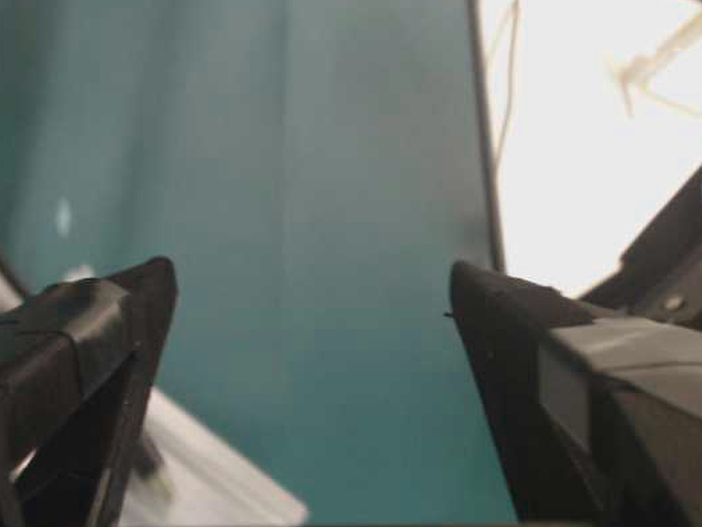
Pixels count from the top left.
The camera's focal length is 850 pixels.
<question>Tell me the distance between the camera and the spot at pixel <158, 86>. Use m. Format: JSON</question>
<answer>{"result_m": 0.461}</answer>
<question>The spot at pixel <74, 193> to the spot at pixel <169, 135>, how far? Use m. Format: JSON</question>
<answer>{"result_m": 0.064}</answer>
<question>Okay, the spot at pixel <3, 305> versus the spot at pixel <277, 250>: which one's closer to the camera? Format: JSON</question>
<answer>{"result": "spot at pixel <3, 305>"}</answer>
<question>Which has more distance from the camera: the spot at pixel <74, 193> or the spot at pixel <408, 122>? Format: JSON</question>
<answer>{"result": "spot at pixel <408, 122>"}</answer>
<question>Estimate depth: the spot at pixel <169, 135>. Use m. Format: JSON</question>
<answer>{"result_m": 0.452}</answer>
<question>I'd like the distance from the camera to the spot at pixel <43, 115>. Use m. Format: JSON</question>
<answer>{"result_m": 0.421}</answer>
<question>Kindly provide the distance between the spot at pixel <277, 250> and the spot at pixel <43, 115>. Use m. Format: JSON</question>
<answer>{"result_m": 0.135}</answer>
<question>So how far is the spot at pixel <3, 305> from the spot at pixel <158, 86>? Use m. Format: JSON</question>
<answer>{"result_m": 0.165}</answer>
